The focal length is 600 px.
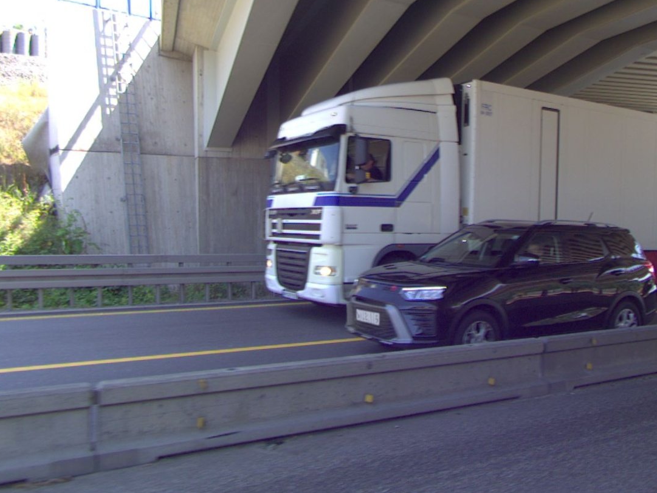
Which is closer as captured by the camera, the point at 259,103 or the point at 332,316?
the point at 332,316

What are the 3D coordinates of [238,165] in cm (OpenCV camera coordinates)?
(-265, -230, 1771)

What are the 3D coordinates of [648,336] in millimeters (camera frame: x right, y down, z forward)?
(3554, 959, 6633)

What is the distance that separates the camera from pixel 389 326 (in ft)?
22.8

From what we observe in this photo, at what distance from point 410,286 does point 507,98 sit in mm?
5450

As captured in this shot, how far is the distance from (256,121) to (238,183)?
1.87m

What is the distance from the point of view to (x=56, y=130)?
15.7 meters

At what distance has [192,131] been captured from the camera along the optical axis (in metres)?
17.2

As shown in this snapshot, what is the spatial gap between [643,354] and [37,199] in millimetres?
13397

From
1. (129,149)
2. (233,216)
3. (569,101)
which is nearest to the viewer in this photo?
(569,101)

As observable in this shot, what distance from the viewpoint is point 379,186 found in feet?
31.4

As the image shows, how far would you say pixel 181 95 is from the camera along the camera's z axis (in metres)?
17.9

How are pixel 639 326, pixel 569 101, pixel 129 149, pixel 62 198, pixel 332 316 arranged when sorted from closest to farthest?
pixel 639 326 → pixel 332 316 → pixel 569 101 → pixel 62 198 → pixel 129 149

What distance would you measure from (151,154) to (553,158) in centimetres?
1099

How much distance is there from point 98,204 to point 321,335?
33.4ft

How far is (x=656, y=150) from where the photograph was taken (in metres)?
13.2

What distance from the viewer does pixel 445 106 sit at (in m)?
10.3

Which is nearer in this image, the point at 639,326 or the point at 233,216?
the point at 639,326

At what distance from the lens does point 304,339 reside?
25.8ft

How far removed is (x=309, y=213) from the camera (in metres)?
10.5

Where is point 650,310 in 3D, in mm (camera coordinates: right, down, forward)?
(4417, 842, 8202)

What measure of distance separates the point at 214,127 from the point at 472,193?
8.00 metres

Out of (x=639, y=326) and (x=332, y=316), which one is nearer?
(x=639, y=326)
